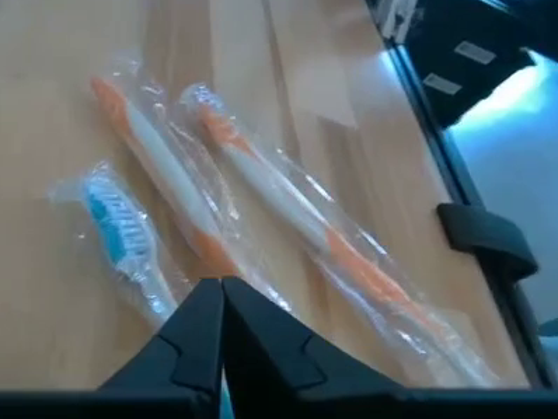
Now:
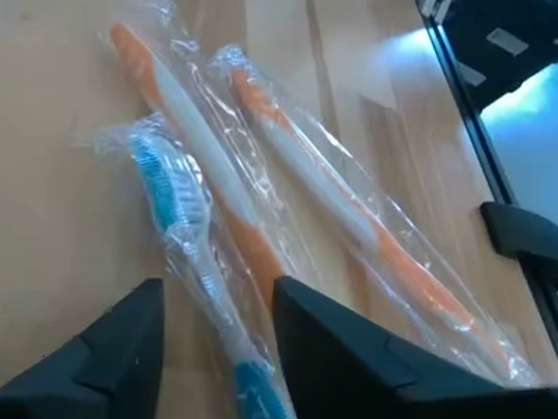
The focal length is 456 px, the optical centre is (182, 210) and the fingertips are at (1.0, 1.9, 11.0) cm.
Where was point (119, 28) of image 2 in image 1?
[98, 81]
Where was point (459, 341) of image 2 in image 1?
[401, 323]
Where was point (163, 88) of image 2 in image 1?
[135, 127]
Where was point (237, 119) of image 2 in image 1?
[200, 149]
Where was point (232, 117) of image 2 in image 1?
[195, 147]
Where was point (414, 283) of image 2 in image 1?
[363, 279]
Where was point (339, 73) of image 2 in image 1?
[300, 98]
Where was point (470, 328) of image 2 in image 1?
[411, 312]
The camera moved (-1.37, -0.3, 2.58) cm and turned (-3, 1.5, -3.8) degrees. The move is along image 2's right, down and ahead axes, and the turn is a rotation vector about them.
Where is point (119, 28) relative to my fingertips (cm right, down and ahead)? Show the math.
Match in image 1: (98, 81)
Lens distortion: small
Without the rotation = (98, 81) rotated by (3, -1.5, 3.8) degrees = (94, 48)
Disparity in x = 94 - 119 = -25 px
Pixels from centre = 94 - 182 = -88 px
Depth = (focal length * move right - pixels from centre * move ahead) / disparity = (456 * (-1.37) - (-88) * 2.58) / (-25) = (-624.72 - (-227.04)) / (-25) = -397.68 / (-25) = 15.9 cm
Right of the camera = (x - centre x) * depth / focal length = (119 - 182) * 15.9 / 456 = -2.2 cm
Down from the camera = (y - centre y) * depth / focal length = (28 - 210) * 15.9 / 456 = -6.3 cm
Offset = (right, down, depth) - fingertips = (-2.2, -6.3, 15.9) - (1.0, 1.9, 11.0) = (-3.2, -8.2, 4.9) cm
Between the fingers? no
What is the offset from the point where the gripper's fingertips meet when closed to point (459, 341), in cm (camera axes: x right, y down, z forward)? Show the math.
Match in image 1: (401, 323)
Lens distortion: small
Without the rotation = (401, 323) rotated by (3, -1.5, 3.8) degrees = (377, 310)
Disparity in x = 377 - 459 = -82 px
Pixels from centre = 377 - 182 = 195 px
Depth = (focal length * move right - pixels from centre * move ahead) / disparity = (456 * (-1.37) - 195 * 2.58) / (-82) = (-624.72 - 503.1) / (-82) = -1127.82 / (-82) = 13.8 cm
Right of the camera = (x - centre x) * depth / focal length = (459 - 182) * 13.8 / 456 = 8.4 cm
Down from the camera = (y - centre y) * depth / focal length = (341 - 210) * 13.8 / 456 = 4.0 cm
Offset = (right, down, depth) - fingertips = (8.4, 4.0, 13.8) - (1.0, 1.9, 11.0) = (7.4, 2.1, 2.8) cm
Between the fingers? no
